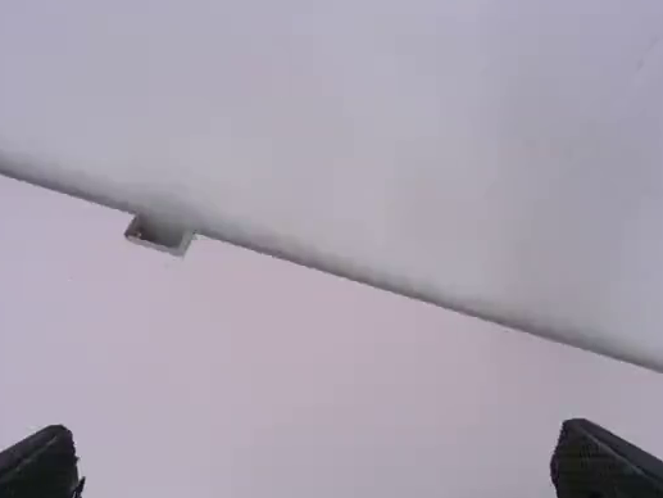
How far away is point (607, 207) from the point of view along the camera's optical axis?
387 millimetres

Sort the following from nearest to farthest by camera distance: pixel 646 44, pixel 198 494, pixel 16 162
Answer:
pixel 646 44 → pixel 198 494 → pixel 16 162

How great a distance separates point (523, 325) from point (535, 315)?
0.021 meters

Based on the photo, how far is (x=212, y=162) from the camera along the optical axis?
461mm

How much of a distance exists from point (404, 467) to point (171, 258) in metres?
0.289

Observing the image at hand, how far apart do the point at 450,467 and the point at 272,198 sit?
0.284 meters

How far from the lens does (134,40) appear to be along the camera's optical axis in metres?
0.385

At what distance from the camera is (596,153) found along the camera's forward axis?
35.6 cm

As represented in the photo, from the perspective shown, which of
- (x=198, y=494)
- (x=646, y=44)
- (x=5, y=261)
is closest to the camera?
(x=646, y=44)

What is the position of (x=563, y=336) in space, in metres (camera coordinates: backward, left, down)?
(-0.516, -0.237, 0.090)

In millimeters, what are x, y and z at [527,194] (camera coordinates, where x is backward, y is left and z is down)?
(-397, -152, -42)

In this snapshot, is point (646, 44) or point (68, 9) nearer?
point (646, 44)

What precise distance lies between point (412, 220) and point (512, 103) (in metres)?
0.137

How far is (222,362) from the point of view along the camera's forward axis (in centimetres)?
43.8

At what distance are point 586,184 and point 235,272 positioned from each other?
31.3 cm

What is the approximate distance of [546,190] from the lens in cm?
39.0

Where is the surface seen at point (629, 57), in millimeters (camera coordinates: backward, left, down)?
(-304, -176, -113)

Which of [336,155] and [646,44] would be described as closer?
[646,44]

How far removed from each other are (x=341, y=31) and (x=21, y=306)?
362 mm

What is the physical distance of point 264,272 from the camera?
0.497 m

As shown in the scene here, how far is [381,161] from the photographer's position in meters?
0.410

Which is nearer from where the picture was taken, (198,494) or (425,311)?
(198,494)

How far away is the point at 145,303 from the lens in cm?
46.0
